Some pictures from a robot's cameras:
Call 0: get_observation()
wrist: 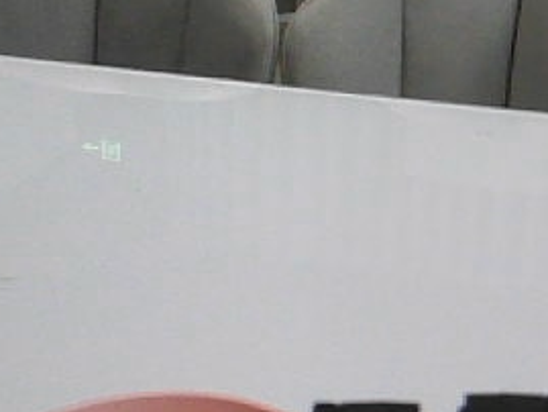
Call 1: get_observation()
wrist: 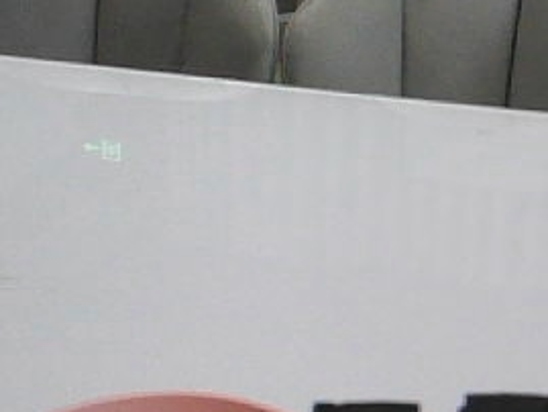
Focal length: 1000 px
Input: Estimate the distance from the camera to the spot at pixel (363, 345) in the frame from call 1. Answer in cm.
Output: 50.7 centimeters
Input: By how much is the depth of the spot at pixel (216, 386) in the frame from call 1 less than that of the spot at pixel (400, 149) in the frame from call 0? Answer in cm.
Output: 29.1 centimeters
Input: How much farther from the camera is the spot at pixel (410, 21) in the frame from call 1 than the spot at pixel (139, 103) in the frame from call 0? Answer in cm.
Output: 28.3 centimeters
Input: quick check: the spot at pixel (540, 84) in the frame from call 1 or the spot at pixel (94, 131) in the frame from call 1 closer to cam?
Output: the spot at pixel (94, 131) in the frame from call 1
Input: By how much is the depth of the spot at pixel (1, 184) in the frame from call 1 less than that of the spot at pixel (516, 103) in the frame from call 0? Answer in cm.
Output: 45.3 centimeters
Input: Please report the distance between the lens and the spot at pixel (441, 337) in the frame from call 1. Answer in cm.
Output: 51.5 centimeters
